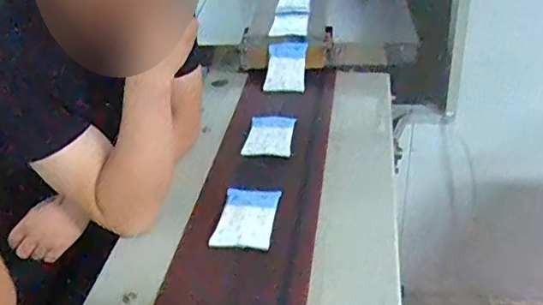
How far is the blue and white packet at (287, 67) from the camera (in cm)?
123.0
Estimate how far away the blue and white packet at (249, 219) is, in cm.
87.2
